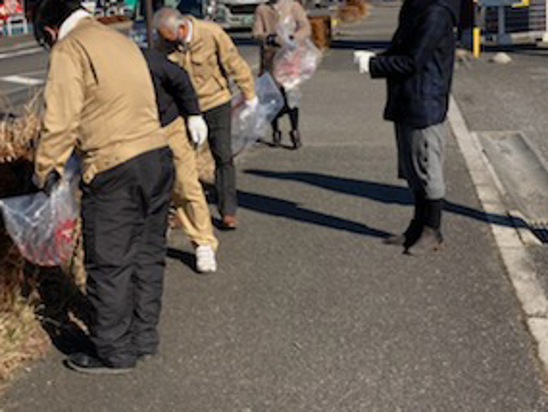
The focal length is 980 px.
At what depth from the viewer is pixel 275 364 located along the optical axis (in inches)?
180

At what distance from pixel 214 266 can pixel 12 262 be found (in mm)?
1470

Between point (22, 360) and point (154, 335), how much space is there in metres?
0.65

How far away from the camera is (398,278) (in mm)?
5887

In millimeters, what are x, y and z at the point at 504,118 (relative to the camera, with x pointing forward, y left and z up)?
(12337, -2782, 1077)

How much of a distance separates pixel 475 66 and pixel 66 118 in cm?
1519

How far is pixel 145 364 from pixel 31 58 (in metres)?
22.9

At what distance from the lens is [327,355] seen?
4680mm

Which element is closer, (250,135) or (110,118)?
(110,118)

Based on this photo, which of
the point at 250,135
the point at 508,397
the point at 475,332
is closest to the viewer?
the point at 508,397

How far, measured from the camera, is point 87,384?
4363 mm

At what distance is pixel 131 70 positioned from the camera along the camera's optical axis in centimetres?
437

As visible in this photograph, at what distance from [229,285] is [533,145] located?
5.60 metres

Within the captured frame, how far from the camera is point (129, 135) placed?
4.35 meters

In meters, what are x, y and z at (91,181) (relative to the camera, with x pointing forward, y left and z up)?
(4.39, 0.83, 0.11)

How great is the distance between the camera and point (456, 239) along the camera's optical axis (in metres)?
6.69

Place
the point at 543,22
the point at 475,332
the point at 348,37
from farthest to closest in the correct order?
the point at 348,37
the point at 543,22
the point at 475,332

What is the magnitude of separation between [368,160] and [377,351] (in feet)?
17.0

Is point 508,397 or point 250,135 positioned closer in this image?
point 508,397

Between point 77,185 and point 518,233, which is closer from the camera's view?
point 77,185

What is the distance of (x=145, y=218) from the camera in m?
4.48

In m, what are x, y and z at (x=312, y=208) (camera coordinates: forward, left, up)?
(7.75, -0.29, -0.02)

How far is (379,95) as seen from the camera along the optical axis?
15.2m
